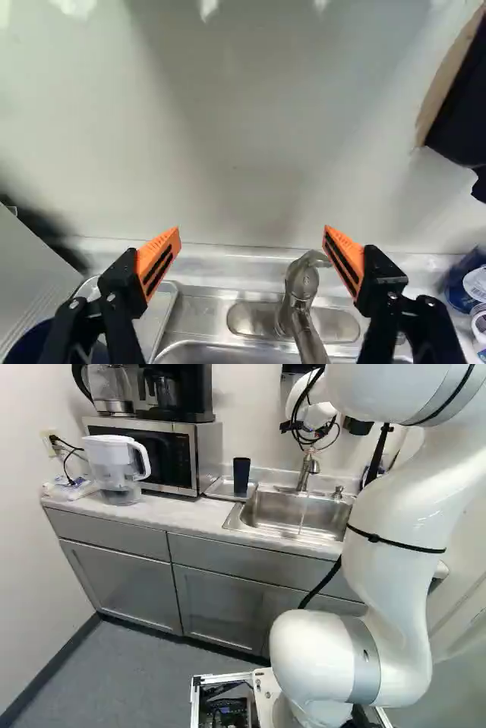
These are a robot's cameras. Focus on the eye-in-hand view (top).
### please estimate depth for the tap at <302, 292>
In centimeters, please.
25.4 centimeters.

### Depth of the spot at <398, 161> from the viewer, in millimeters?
253 millimeters.

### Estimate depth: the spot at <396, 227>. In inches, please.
13.1 inches.

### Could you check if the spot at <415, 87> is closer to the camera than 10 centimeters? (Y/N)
N.

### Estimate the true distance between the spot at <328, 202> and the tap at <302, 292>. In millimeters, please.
147 millimeters.

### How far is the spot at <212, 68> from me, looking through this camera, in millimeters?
201 millimeters.

